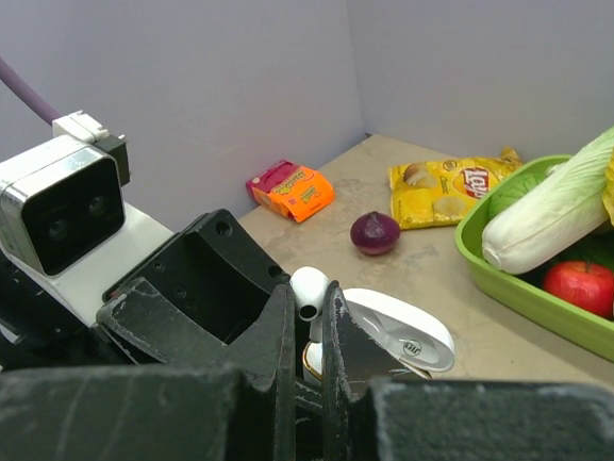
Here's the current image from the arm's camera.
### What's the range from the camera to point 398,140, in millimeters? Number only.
932

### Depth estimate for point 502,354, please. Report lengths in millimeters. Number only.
481

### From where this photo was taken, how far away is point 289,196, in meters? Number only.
0.774

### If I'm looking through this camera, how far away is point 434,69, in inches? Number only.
30.1

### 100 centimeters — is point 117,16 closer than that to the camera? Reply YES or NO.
YES

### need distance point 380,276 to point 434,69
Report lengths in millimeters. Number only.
405

